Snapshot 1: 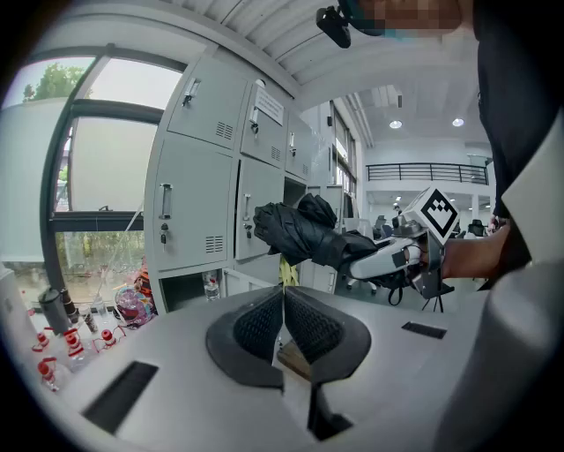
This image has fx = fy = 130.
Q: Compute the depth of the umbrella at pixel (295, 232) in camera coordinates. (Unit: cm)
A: 22.6 centimetres
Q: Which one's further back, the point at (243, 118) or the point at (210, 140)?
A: The point at (243, 118)
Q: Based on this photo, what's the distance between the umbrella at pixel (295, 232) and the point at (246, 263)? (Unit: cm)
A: 45.6 centimetres
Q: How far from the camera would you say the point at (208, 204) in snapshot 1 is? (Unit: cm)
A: 45.0 centimetres
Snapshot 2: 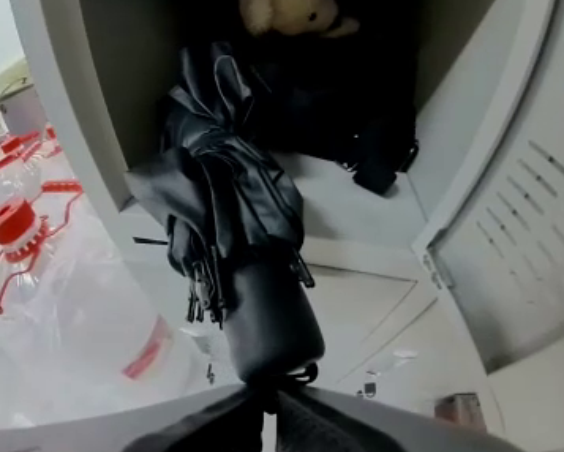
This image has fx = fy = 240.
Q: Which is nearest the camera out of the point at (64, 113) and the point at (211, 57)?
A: The point at (64, 113)
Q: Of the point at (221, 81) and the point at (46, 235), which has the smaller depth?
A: The point at (221, 81)
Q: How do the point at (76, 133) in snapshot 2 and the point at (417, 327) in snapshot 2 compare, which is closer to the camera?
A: The point at (76, 133) in snapshot 2
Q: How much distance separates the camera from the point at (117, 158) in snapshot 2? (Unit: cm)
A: 16.8 centimetres
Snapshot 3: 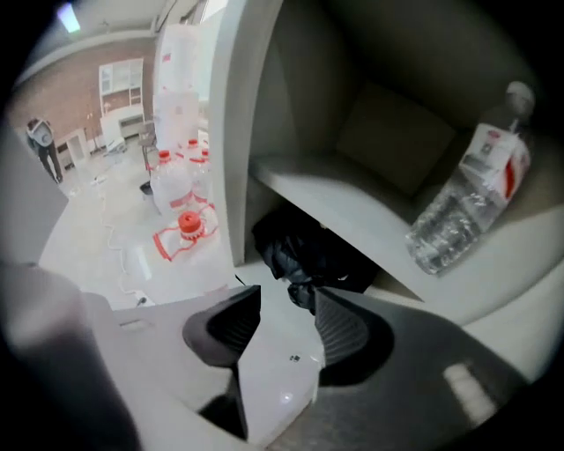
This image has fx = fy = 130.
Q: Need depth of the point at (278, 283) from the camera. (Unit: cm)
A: 29.2 centimetres
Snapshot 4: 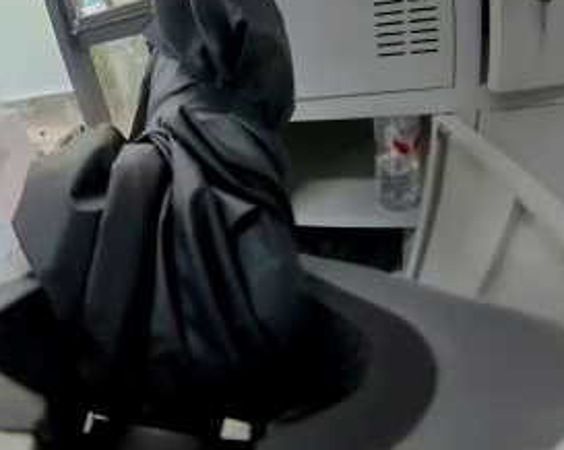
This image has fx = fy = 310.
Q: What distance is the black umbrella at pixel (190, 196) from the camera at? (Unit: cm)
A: 8.6 centimetres
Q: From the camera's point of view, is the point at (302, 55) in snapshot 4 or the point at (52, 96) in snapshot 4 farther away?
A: The point at (52, 96) in snapshot 4
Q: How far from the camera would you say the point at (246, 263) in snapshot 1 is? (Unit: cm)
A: 60.0 centimetres
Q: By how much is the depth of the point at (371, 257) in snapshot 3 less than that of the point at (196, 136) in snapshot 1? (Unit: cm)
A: 24.2 centimetres
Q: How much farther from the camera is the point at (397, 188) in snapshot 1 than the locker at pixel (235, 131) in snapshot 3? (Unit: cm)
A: 447.2 centimetres
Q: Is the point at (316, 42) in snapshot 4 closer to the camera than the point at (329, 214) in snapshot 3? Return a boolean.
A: False
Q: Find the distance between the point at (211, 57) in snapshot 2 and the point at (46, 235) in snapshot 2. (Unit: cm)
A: 29.3 centimetres
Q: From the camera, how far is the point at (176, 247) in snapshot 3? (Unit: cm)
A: 32.2 centimetres
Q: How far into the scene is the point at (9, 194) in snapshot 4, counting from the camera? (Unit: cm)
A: 97.6 centimetres
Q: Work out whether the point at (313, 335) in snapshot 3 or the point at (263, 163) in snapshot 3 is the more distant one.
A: The point at (313, 335) in snapshot 3
